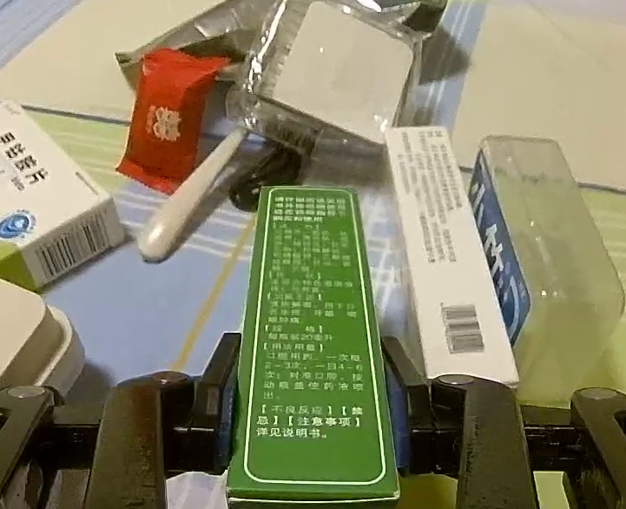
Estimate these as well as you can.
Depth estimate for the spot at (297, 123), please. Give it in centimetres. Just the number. 27
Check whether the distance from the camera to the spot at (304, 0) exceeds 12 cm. Yes.
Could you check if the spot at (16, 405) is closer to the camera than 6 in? Yes.
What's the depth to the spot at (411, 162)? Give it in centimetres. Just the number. 24
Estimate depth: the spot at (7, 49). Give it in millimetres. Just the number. 394
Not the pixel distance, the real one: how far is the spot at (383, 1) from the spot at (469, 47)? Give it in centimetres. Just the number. 7
